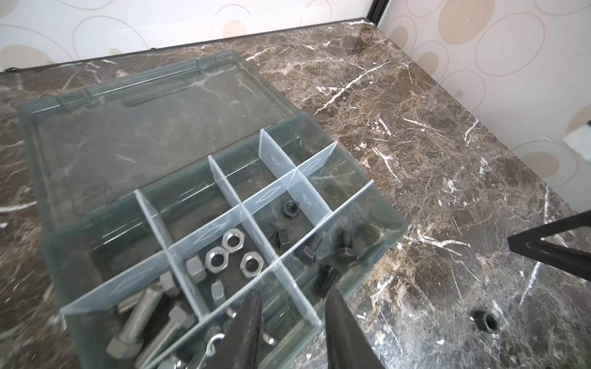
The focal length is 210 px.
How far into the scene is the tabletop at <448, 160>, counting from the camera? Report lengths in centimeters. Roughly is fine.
38 cm
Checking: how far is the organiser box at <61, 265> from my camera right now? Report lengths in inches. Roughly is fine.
7 in
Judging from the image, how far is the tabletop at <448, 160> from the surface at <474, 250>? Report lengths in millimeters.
152 mm
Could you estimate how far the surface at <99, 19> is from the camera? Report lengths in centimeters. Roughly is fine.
33 cm
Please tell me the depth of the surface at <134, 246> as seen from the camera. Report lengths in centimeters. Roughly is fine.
22 cm
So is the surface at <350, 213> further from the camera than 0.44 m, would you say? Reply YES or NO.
NO
